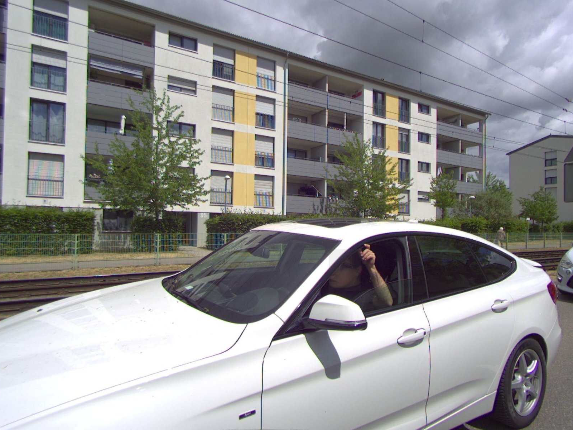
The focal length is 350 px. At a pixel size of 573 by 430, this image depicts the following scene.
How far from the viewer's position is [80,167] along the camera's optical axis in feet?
62.3

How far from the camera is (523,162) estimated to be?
60838 mm

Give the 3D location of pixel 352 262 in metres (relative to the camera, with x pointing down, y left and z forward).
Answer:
(0.30, -0.43, 2.35)

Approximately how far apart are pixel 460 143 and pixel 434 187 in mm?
14223

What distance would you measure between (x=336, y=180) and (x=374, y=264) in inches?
925

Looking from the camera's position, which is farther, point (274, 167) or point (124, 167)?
point (274, 167)

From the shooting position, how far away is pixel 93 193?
1939cm

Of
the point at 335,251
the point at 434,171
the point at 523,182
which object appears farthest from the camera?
the point at 523,182

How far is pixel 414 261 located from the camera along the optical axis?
7.69ft

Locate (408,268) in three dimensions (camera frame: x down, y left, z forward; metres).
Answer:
(0.34, -0.79, 2.34)

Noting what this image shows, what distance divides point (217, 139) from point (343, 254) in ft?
74.9

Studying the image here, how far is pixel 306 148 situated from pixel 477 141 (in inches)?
871

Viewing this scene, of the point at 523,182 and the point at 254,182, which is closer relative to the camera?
the point at 254,182

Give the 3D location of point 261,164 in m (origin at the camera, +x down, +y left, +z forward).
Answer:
(-3.47, 1.83, 25.24)

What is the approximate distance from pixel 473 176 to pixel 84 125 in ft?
145

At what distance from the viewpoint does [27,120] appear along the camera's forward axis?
17.9 metres

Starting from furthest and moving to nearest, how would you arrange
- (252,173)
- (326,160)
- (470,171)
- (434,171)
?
1. (470,171)
2. (434,171)
3. (326,160)
4. (252,173)

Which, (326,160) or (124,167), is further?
(326,160)

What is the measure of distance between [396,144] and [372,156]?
8001 millimetres

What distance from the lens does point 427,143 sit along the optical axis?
116 feet

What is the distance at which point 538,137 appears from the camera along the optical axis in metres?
59.1

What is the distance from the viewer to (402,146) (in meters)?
33.4

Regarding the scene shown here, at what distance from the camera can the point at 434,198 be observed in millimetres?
30890
